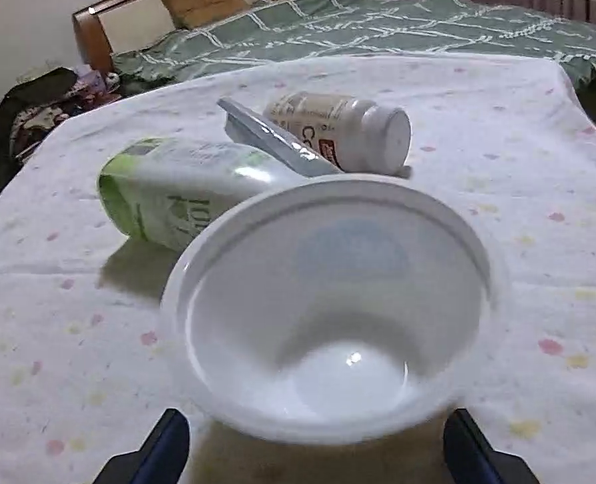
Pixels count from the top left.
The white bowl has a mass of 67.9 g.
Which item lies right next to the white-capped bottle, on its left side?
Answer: A grey tube
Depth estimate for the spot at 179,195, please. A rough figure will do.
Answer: ~179 mm
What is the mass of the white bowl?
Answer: 67.9 g
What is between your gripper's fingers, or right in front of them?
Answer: A white bowl
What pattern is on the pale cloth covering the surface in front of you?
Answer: The cloth has small pink and yellow spots scattered over it.
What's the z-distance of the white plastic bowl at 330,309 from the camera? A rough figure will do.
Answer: ~136 mm
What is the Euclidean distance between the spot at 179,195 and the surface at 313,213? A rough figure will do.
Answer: ~74 mm
